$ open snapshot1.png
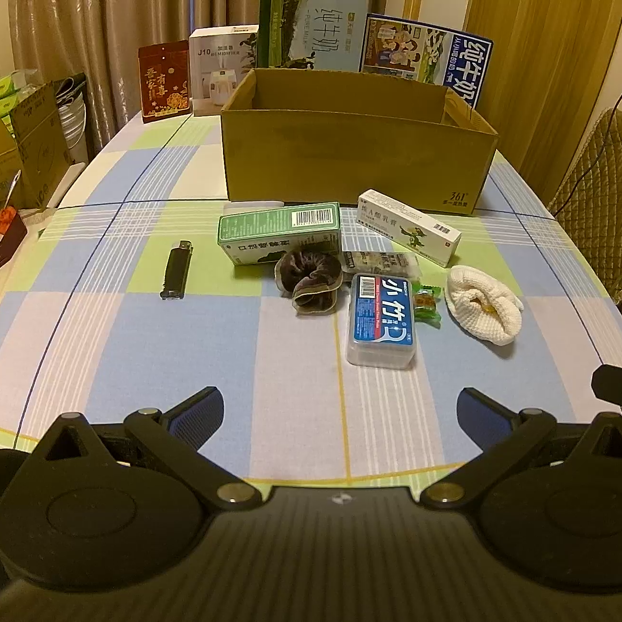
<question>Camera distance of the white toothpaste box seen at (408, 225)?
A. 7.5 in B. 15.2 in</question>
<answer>B.</answer>
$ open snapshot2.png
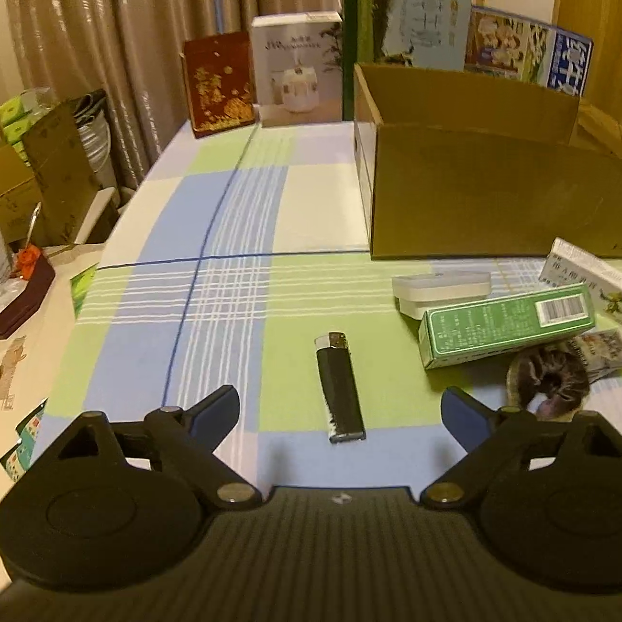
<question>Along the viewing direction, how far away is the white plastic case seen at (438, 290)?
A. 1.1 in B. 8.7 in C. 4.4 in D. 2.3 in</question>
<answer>B.</answer>
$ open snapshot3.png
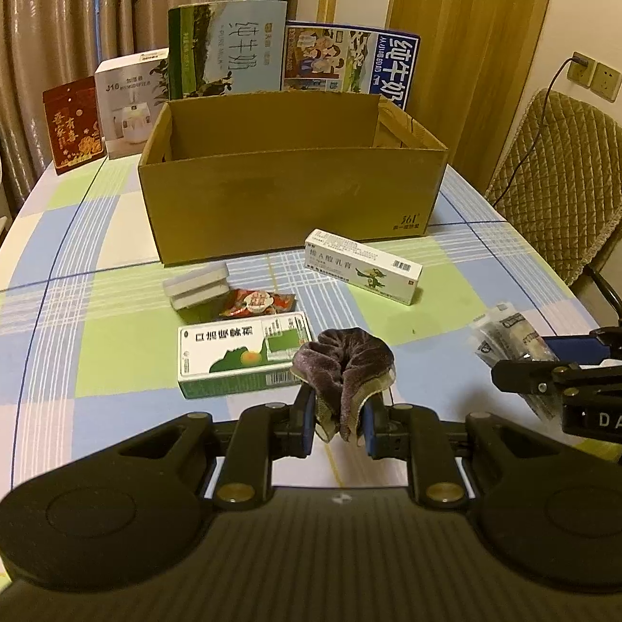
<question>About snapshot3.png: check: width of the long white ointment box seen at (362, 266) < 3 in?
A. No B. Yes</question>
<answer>B.</answer>
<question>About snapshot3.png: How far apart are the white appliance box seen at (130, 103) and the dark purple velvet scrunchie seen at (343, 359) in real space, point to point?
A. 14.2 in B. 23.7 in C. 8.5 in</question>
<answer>B.</answer>
